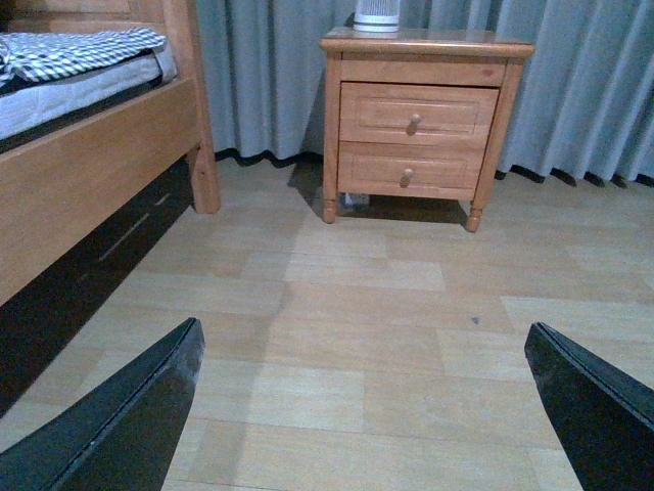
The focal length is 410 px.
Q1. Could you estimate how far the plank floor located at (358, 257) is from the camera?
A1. Approximately 103.9 centimetres.

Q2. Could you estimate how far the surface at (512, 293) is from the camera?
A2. Approximately 92.6 centimetres.

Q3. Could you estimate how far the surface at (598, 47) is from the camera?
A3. Approximately 118.3 centimetres.

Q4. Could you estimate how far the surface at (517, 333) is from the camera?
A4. Approximately 81.1 centimetres.

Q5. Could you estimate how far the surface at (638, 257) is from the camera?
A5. Approximately 105.0 centimetres.

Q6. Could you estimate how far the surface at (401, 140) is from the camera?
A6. Approximately 101.8 centimetres.

